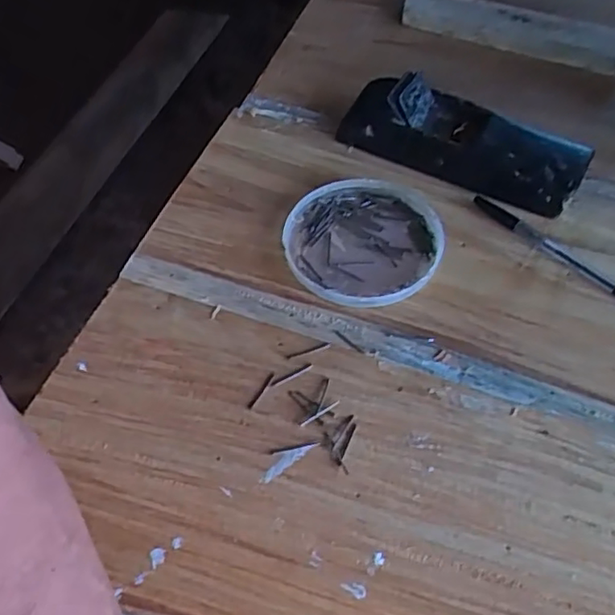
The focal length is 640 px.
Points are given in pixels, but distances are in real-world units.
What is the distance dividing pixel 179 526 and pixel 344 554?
100 millimetres

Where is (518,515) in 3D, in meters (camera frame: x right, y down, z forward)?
(0.127, 0.125, 0.385)

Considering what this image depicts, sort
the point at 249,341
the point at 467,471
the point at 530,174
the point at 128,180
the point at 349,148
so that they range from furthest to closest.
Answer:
1. the point at 128,180
2. the point at 349,148
3. the point at 530,174
4. the point at 249,341
5. the point at 467,471

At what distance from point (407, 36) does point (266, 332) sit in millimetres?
376

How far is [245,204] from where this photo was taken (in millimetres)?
543

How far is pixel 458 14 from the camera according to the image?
672 millimetres

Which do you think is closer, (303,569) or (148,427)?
(303,569)

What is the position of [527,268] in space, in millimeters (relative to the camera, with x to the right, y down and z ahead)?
(170, -30, 494)

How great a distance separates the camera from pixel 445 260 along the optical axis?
498mm

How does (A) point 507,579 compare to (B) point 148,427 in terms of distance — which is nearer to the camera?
(A) point 507,579

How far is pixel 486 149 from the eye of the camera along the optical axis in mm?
521

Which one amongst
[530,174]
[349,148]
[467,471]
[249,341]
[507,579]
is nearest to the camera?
[507,579]

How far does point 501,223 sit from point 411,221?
7.2 centimetres

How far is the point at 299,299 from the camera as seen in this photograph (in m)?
0.480

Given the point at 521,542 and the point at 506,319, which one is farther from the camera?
the point at 506,319

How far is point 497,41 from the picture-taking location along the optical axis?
66.7cm

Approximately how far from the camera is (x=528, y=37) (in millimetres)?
658

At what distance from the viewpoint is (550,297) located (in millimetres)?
478

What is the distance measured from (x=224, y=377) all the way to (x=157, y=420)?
5.3cm

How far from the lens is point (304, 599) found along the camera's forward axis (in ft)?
1.185

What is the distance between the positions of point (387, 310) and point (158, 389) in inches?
6.83

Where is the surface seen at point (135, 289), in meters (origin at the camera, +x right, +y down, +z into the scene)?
(-0.132, -0.014, 0.493)

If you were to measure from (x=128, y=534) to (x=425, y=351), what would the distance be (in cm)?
22.8
